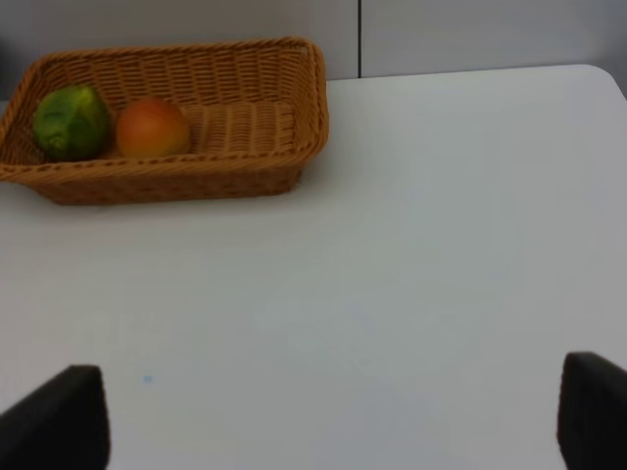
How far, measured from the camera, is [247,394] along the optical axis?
410 mm

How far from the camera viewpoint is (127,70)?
0.614m

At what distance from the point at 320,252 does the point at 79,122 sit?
0.249 meters

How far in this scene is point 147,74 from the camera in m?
0.617

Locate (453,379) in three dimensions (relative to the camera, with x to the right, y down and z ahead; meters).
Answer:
(0.097, 0.096, 0.406)

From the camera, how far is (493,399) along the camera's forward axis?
395 millimetres

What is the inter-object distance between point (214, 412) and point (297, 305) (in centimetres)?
10.3

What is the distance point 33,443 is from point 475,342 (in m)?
0.372

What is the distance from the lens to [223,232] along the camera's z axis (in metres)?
0.518

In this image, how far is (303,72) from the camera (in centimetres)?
60.0

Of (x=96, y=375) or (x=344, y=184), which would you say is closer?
(x=96, y=375)

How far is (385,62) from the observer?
65.1cm

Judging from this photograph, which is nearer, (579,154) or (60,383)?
(60,383)

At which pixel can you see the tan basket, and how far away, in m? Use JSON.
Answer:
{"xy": [255, 109], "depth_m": 0.629}

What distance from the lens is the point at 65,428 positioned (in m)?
0.102

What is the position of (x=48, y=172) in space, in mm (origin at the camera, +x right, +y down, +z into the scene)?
(-213, -54, 483)

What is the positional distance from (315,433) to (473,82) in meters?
0.431
